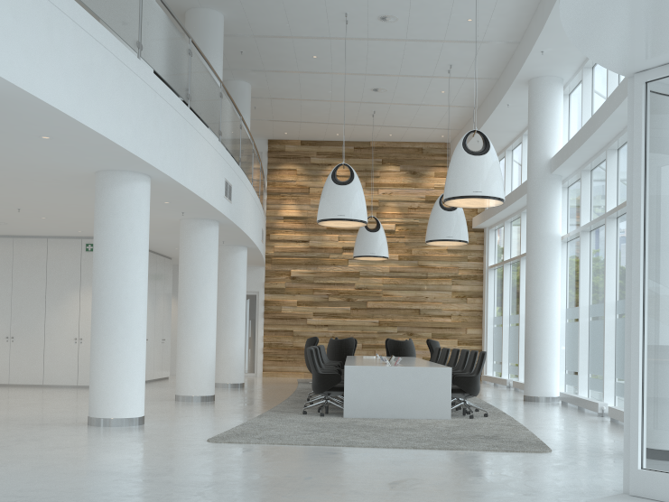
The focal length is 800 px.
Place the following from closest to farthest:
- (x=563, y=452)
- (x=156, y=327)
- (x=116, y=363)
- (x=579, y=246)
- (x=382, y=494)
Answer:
(x=382, y=494), (x=563, y=452), (x=116, y=363), (x=579, y=246), (x=156, y=327)

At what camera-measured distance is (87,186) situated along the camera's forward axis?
11105mm

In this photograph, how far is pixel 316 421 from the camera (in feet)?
34.4

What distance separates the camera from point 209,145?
40.0 feet

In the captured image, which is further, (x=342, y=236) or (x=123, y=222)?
(x=342, y=236)

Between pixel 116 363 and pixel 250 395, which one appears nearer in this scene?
pixel 116 363

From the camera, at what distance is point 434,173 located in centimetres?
2272

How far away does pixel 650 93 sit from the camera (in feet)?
19.3

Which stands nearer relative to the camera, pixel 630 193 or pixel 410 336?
pixel 630 193

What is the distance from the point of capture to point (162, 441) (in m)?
8.38

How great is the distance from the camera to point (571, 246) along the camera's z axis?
15.5 metres

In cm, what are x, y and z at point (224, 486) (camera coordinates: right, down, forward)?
(-82, 175, 587)

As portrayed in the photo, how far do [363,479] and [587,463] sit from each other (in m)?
2.33

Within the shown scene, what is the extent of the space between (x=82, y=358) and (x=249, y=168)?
16.9ft

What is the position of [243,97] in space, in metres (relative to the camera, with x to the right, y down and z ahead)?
(-1.98, -3.32, 17.96)

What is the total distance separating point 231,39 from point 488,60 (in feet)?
16.6

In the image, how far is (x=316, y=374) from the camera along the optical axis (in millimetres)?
11222

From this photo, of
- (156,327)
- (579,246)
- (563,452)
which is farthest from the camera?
(156,327)

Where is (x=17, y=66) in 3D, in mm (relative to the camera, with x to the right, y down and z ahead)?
(-2550, -1477, 6752)

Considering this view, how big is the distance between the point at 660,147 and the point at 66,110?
512 centimetres

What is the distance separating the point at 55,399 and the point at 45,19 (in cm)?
804

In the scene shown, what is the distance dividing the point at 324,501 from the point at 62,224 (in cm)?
1102

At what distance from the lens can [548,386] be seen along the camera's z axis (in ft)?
48.0
